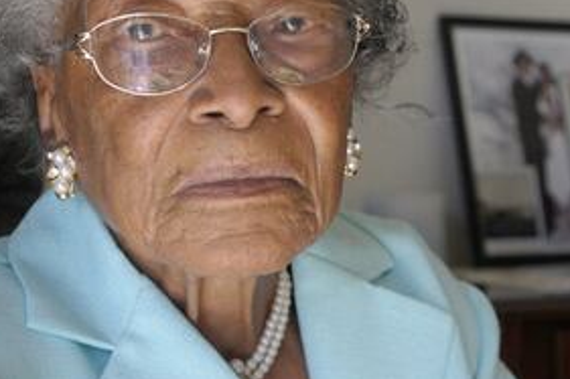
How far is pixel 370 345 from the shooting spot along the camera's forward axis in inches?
50.5

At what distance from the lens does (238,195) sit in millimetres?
1110

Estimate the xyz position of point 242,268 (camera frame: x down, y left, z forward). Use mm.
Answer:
(62, 33, 1120)

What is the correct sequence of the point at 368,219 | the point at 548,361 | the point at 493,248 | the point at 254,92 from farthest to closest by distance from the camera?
the point at 493,248 > the point at 548,361 > the point at 368,219 > the point at 254,92

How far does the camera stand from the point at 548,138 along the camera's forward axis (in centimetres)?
223

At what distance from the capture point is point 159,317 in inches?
44.8

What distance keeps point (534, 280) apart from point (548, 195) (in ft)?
0.91

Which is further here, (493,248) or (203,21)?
(493,248)

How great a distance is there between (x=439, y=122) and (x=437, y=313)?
3.16 ft

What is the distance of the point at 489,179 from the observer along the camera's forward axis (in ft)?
7.20

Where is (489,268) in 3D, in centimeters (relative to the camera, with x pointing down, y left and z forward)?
(12, -31, 216)

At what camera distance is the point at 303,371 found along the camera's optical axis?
130cm

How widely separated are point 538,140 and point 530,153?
0.08 feet

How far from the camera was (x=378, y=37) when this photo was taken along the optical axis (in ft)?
4.43

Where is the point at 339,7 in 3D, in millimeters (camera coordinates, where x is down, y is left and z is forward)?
(-156, -47, 1217)

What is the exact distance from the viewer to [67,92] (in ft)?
3.93

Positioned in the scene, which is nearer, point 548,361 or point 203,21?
point 203,21

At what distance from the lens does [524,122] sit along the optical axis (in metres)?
2.23

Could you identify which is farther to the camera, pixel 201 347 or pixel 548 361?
pixel 548 361

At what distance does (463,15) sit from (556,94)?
197 mm

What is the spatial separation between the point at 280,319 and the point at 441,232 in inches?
30.3

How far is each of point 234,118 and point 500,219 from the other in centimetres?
114

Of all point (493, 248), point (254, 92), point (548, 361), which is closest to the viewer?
point (254, 92)
